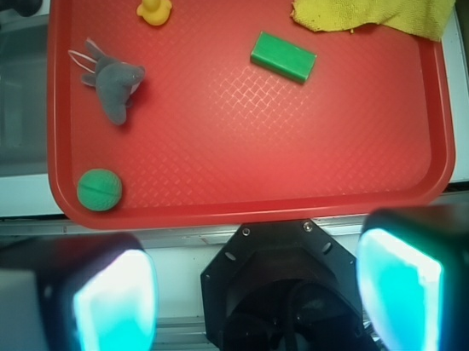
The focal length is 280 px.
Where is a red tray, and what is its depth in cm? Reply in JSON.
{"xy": [224, 141], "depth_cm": 28.3}
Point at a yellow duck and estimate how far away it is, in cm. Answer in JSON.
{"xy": [154, 9], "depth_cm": 27.4}
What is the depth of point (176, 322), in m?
0.271
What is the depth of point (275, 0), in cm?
29.4
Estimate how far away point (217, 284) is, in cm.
26.0
